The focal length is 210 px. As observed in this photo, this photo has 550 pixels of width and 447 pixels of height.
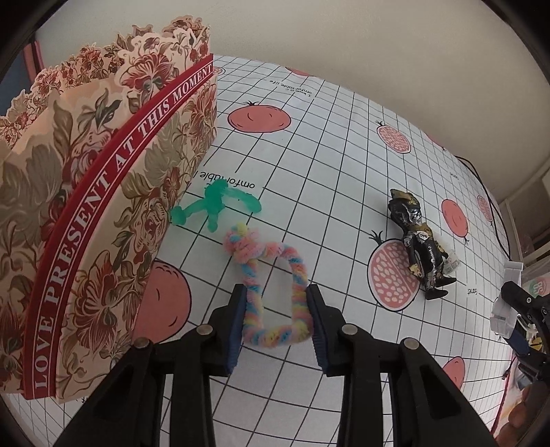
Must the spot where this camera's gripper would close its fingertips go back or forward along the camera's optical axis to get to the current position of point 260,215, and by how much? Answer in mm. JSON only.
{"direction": "forward", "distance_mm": 31}

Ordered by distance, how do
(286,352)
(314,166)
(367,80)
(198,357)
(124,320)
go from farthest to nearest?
(367,80), (314,166), (286,352), (124,320), (198,357)

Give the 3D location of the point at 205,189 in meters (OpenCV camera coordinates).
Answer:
(-0.056, -0.038, 0.162)

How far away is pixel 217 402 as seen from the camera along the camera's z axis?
0.101m

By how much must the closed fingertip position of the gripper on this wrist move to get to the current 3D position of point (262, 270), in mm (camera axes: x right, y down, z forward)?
(-8, -12, 13)

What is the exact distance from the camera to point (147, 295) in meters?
0.121

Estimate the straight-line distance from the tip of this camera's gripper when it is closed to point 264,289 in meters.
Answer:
0.010

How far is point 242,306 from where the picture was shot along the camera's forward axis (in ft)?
0.338

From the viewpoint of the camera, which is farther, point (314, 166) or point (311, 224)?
point (314, 166)

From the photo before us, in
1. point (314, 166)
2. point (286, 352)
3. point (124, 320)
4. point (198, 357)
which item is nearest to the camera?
point (198, 357)

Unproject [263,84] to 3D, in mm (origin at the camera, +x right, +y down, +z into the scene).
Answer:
(-16, -225, 254)

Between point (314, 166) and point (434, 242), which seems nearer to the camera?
point (434, 242)

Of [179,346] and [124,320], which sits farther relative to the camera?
[124,320]

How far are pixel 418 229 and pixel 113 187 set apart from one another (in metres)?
0.212

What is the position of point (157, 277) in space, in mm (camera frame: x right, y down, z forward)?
(-80, 28, 127)

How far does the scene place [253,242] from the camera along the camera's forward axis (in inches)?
5.49

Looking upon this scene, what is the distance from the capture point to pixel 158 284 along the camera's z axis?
0.413 feet

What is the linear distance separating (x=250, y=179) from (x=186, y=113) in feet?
0.260

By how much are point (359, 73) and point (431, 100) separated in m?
0.167

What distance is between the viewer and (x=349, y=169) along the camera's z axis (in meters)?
0.202

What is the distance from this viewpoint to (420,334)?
14.0 cm

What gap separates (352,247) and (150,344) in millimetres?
153

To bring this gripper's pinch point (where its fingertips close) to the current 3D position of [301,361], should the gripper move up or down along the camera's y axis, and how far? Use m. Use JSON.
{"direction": "down", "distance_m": 0.047}

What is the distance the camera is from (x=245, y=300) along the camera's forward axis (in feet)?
0.361

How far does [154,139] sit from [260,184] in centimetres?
10.0

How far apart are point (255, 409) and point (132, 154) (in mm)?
161

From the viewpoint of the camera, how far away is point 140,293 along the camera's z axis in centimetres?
11.6
